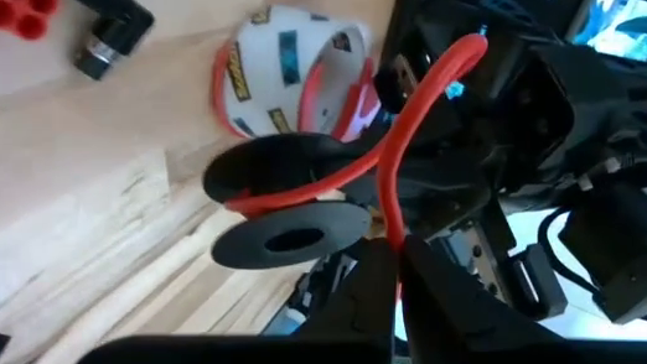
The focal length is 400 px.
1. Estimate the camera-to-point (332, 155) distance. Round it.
I'd say 18 cm.
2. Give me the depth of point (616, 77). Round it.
I'd say 17 cm.
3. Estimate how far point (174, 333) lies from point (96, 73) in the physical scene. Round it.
They're about 23 cm apart.
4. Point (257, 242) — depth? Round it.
Close to 16 cm.
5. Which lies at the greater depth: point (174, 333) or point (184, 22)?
That's point (174, 333).
